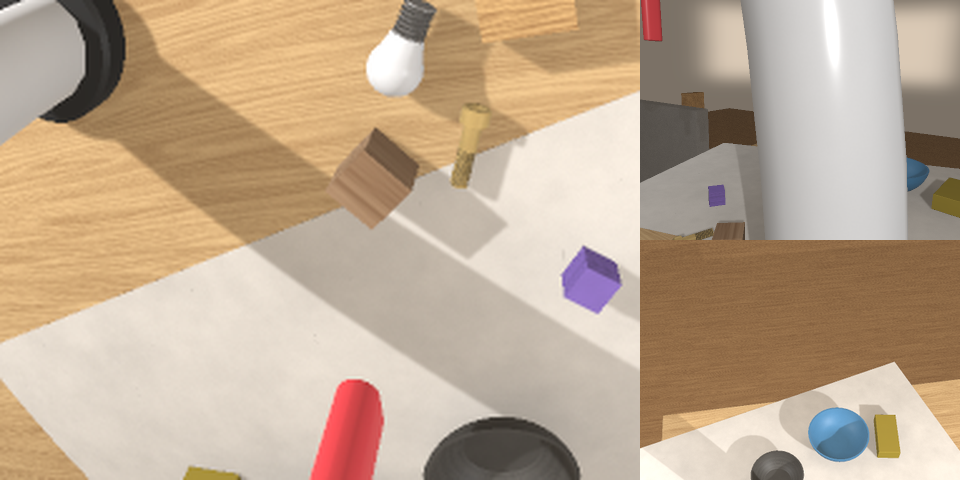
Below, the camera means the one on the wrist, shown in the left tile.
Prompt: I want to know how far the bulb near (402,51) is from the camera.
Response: 30.9 cm.

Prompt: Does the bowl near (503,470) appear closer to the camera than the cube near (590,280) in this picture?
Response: No.

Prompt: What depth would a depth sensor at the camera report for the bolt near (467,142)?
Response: 33.5 cm.

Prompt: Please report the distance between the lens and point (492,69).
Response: 32.6 cm.

